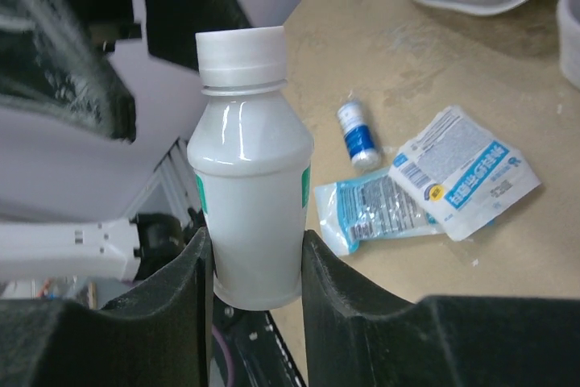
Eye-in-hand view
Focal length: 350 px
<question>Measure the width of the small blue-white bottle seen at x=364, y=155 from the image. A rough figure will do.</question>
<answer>around 0.03 m</answer>
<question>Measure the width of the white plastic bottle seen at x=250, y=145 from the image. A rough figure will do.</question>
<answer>around 0.04 m</answer>
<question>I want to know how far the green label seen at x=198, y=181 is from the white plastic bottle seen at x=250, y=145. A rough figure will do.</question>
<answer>around 0.03 m</answer>
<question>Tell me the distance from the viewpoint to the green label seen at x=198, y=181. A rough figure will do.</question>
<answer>around 0.12 m</answer>
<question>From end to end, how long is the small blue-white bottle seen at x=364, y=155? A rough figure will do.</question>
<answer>around 0.09 m</answer>
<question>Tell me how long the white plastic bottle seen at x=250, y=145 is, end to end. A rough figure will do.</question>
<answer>around 0.10 m</answer>
